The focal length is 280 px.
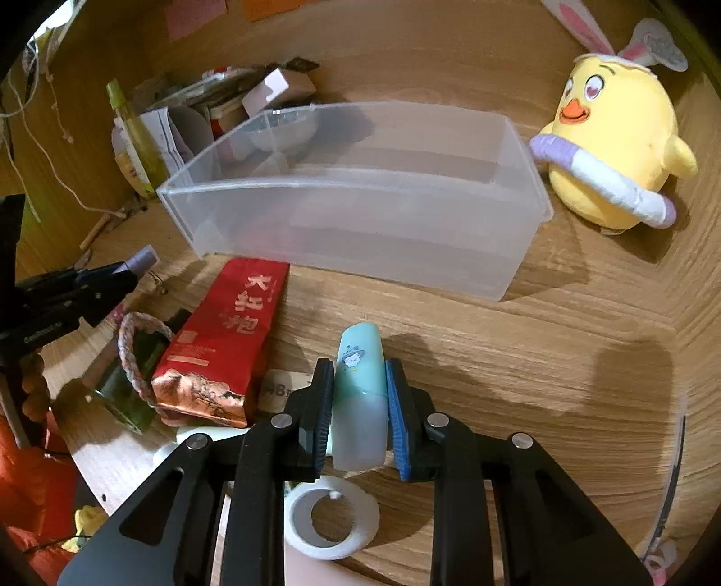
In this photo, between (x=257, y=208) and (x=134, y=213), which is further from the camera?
(x=134, y=213)

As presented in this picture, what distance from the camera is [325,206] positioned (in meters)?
0.14

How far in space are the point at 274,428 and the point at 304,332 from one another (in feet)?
0.31

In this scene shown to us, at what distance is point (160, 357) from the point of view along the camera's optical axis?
133 mm

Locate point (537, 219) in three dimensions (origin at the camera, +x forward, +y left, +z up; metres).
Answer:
(0.103, -0.083, 0.036)

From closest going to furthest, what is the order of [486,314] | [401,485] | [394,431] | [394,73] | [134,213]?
[394,431]
[401,485]
[486,314]
[394,73]
[134,213]

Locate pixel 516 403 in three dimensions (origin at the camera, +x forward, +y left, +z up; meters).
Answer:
(0.122, -0.086, -0.055)

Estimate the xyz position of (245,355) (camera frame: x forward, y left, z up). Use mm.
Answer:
(134, 57, -29)

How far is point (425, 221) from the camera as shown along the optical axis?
0.427 ft

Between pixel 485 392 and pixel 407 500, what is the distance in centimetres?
6.8

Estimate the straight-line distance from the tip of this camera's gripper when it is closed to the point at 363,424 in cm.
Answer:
3.3

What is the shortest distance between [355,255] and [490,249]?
0.08 metres

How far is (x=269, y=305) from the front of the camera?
0.563ft

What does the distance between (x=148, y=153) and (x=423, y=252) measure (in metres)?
0.40

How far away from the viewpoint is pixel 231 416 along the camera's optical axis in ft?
0.37

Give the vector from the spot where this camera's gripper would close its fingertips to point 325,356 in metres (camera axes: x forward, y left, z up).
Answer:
(0.026, 0.018, 0.004)

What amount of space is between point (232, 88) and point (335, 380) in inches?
14.19

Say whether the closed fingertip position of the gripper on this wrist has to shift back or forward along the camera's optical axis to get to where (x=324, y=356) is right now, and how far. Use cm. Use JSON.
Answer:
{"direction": "forward", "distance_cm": 2.6}

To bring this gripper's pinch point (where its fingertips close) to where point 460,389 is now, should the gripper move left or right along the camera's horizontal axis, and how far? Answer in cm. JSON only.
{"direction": "right", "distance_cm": 5.4}

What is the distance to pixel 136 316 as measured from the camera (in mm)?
122

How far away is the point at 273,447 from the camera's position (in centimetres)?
6.6

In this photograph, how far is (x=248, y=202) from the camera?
0.15m

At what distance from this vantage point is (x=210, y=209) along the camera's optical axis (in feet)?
0.56

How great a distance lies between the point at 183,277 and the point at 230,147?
0.13 meters

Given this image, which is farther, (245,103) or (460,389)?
(245,103)

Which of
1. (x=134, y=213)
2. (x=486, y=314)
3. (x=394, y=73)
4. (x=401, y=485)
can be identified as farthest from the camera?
(x=134, y=213)

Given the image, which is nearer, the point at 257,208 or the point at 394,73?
the point at 257,208
